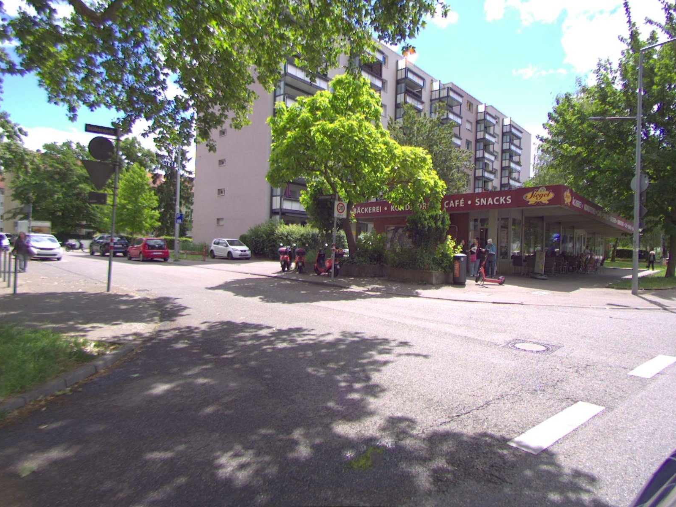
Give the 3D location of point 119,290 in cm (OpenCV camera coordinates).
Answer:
(-585, 95, 1134)

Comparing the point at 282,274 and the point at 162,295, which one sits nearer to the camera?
the point at 162,295

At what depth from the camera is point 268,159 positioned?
56.6 ft

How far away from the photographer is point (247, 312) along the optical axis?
9068mm

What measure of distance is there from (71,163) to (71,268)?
48439 millimetres

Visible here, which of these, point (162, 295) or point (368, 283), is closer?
point (162, 295)

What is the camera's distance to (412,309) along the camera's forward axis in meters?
9.82

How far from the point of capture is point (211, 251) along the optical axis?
31644mm

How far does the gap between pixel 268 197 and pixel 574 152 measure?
2293cm

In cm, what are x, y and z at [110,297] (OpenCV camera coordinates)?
(-556, 103, 1033)

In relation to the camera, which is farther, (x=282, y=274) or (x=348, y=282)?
(x=282, y=274)

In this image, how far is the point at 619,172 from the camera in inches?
768

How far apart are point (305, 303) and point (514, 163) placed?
66881mm

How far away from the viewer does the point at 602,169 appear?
71.3 feet

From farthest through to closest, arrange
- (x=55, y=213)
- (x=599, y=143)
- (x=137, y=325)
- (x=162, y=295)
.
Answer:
(x=55, y=213), (x=599, y=143), (x=162, y=295), (x=137, y=325)

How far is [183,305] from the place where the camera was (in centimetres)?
985

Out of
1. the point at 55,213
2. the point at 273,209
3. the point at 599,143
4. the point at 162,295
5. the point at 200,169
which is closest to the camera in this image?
the point at 162,295

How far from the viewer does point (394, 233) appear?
2460 cm

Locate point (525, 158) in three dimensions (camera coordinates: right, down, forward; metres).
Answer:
(34.61, -16.82, 76.59)

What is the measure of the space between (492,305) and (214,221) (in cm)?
3422

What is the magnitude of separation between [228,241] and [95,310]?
24.3m

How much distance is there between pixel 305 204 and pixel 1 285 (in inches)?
467

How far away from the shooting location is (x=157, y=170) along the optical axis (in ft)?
248
